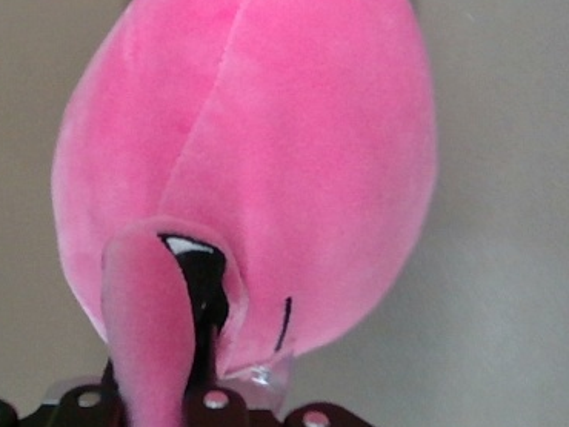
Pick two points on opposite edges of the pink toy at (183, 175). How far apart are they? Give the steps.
True span ~ 13.6 cm
Edge pixels: (83, 77), (344, 331)
Span in the image = sqrt((344 - 83)**2 + (331 - 77)**2) = 364 px
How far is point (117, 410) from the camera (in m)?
0.121
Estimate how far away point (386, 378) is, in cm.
34.1
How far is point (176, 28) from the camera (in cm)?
19.3
